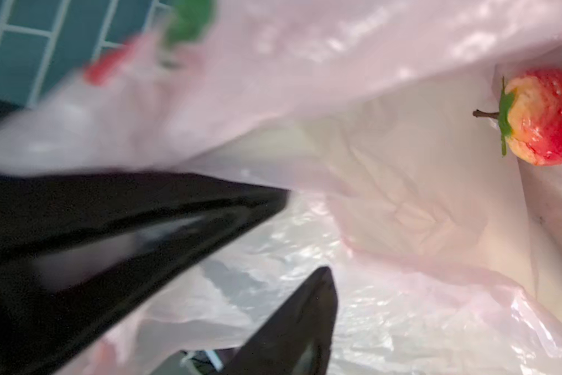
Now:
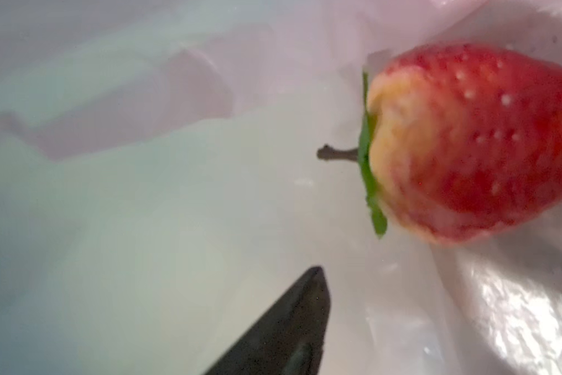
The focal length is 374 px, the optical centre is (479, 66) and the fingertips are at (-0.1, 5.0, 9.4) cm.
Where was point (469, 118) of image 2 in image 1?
[557, 103]
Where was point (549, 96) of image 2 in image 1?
out of view
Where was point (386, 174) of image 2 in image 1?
[518, 124]
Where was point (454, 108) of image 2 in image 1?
[551, 97]
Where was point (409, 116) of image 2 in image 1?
[531, 98]
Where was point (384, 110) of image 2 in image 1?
[519, 94]
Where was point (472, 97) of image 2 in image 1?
[559, 94]
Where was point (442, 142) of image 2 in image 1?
[545, 112]
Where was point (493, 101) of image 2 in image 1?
out of view
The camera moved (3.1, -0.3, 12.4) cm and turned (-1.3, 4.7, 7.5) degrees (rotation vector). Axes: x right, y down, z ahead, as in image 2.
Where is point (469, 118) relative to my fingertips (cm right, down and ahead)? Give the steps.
Match in image 1: (557, 103)
Lens distortion: small
With the camera's turn undone = (557, 103) rotated by (1.3, -4.7, -7.5) degrees = (529, 86)
Disparity in x = 529 − 469 = 60 px
Pixels from centre = 529 − 479 = 50 px
Depth = (focal length × move right − pixels from centre × move ahead) ÷ disparity = (374 × 3.1 − 50 × 12.4) ÷ 60 = (1159.4 − 620) ÷ 60 = 539.4 ÷ 60 = 9.0 cm
Right of the camera = (x − centre x) × depth ÷ focal length = (469 − 479) × 9.0 ÷ 374 = -0.2 cm
Down from the camera = (y − centre y) × depth ÷ focal length = (118 − 66) × 9.0 ÷ 374 = 1.3 cm
From the fingertips = (right, down, depth) − fingertips = (-0.2, 1.3, 9.0) − (-0.1, 5.0, 9.4) = (-0.1, -3.7, -0.4) cm
Between the fingers? no
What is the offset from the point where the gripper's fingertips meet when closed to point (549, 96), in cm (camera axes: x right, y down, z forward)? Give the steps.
Match in image 1: out of view, so can't triangulate
Depth by eye ≈ 10.7 cm
Right of the camera = (x − centre x) × depth ÷ focal length = (549 − 479) × 10.7 ÷ 374 = 2.0 cm
Down from the camera = (y − centre y) × depth ÷ focal length = (96 − 66) × 10.7 ÷ 374 = 0.9 cm
From the fingertips = (right, down, depth) − fingertips = (2.0, 0.9, 10.7) − (-0.1, 5.0, 9.4) = (2.1, -4.1, 1.3) cm
Between the fingers? no
